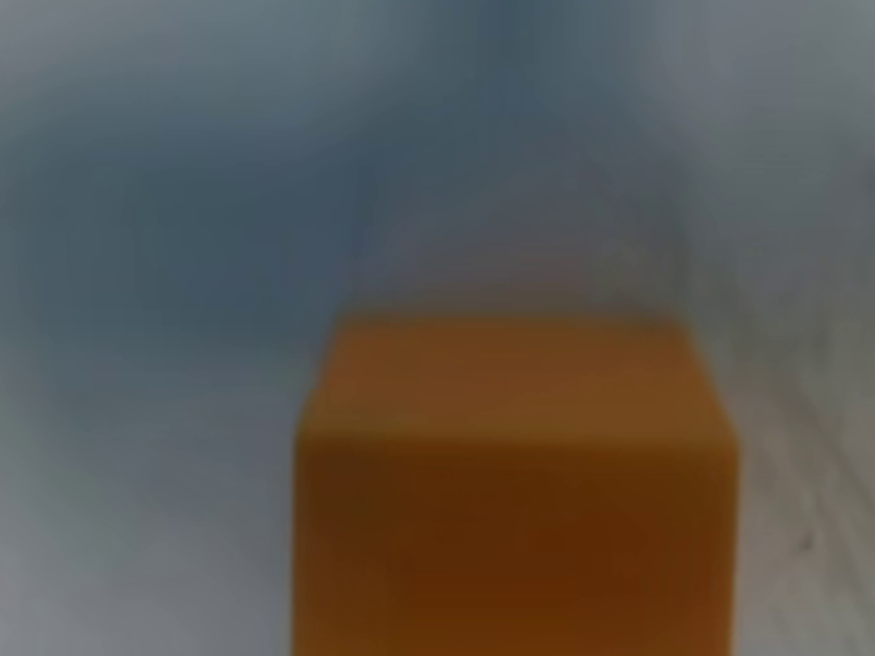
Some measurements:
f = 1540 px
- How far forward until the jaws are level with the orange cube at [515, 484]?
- Approx. 16 mm.
